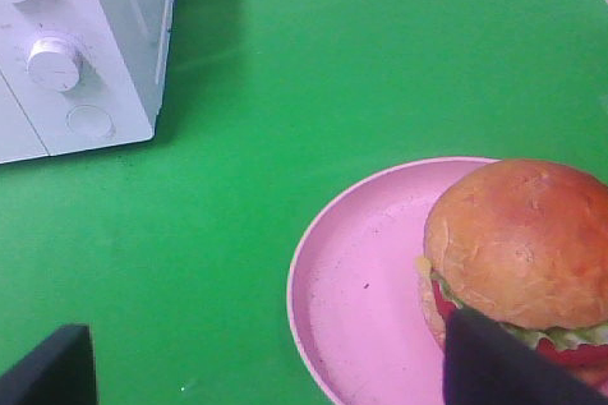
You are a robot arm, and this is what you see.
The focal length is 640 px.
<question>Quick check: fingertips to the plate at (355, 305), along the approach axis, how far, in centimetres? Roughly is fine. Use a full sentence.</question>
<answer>The axial distance from the jaws to the plate at (355, 305) is 24 centimetres.</answer>
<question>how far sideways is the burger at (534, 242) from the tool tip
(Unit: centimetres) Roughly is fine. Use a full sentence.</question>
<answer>The lateral offset of the burger at (534, 242) from the gripper fingertips is 13 centimetres right.</answer>
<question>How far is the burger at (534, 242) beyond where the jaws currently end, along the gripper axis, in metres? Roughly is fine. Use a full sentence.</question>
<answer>Counting only the direction the gripper points, the burger at (534, 242) is ahead of the jaw tips by 0.16 metres.</answer>
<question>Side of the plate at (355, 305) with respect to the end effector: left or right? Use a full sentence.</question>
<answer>In the photo, the plate at (355, 305) is found to the right of the gripper.</answer>
